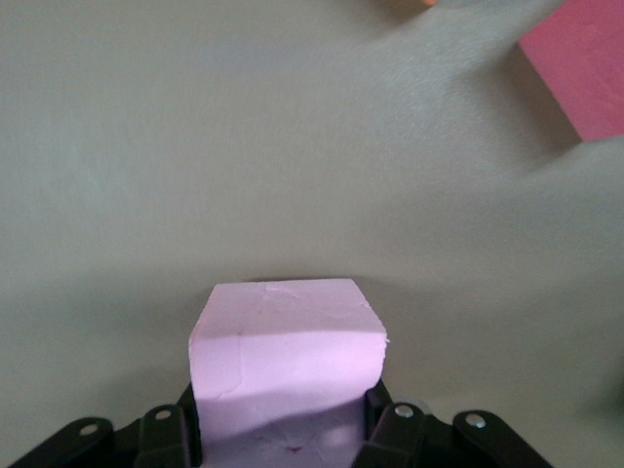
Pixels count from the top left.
[request] Tell me how far into the scene the spot at (373, 160) sits, measured from the camera. Measure in millimetres. Return JSON.
[reply] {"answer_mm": 184}
[request] Seen from the camera, which is farther off, the spot at (92, 106) or the pink block near (287, 370)? Return JSON.
[reply] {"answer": "spot at (92, 106)"}
[request] Which one is more distant from the lens: the spot at (397, 192) or the spot at (240, 343)? Return JSON.
[reply] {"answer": "spot at (397, 192)"}
[request] is the spot at (251, 348) nearer to camera compared to the spot at (345, 273)
Return JSON.
[reply] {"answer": true}
